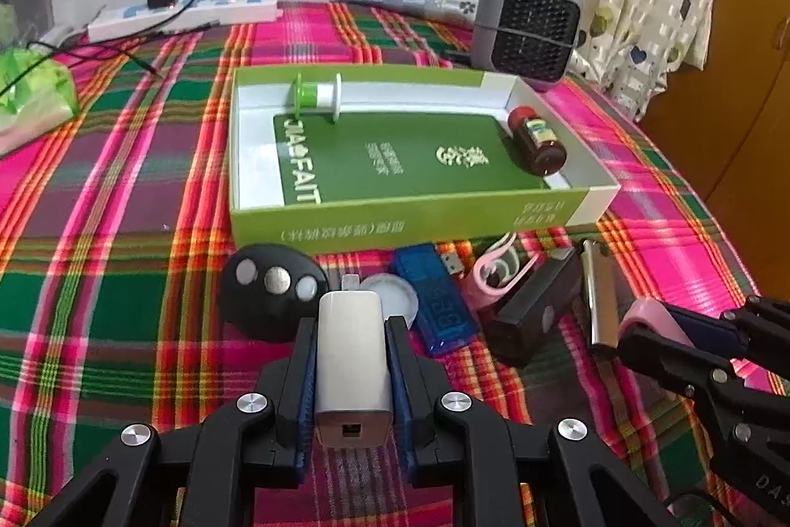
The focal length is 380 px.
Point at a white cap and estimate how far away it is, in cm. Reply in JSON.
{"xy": [396, 296], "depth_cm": 15.7}
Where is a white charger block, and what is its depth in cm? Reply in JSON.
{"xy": [354, 367], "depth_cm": 9.7}
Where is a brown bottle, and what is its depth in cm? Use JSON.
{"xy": [537, 140], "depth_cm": 23.8}
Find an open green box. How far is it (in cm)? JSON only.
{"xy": [412, 215], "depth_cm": 17.6}
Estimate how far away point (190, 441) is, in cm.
7.2
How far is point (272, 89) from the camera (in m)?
0.261
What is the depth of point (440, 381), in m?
0.091
